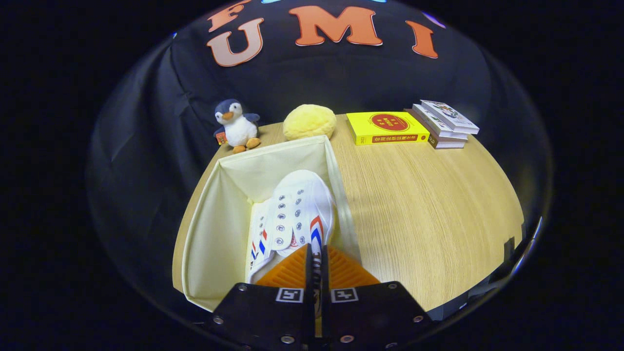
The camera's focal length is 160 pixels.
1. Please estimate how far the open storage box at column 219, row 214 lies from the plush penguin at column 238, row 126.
approximately 39.0 cm
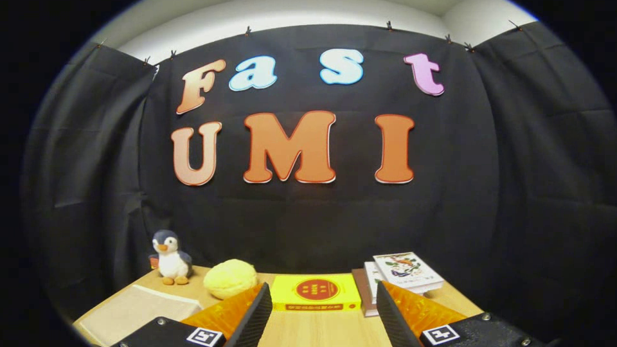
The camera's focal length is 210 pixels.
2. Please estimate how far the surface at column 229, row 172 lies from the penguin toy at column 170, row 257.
approximately 45.6 cm
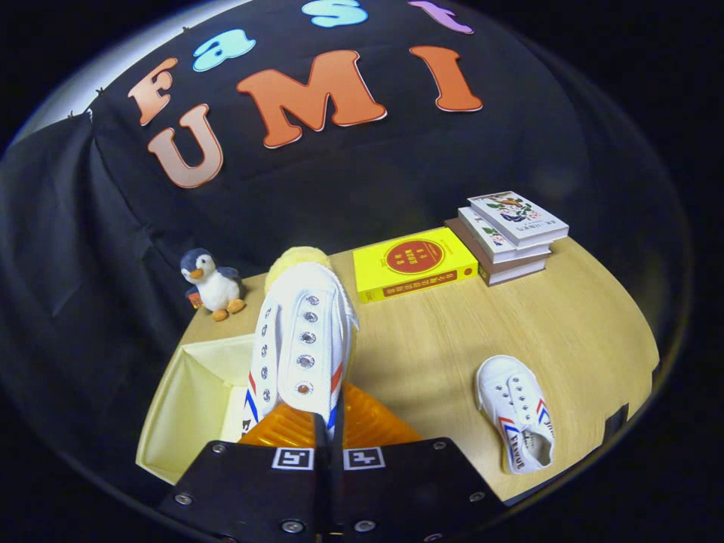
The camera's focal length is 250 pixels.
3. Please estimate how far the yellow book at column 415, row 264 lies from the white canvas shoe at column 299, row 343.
approximately 43.3 cm
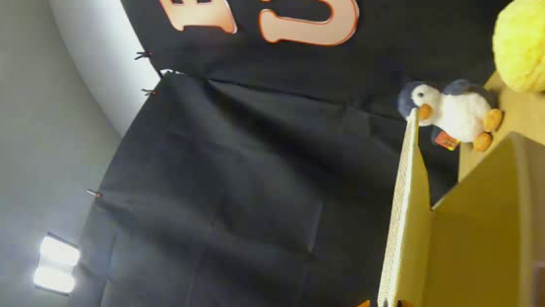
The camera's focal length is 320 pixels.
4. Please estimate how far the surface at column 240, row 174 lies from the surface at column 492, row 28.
approximately 92.9 cm
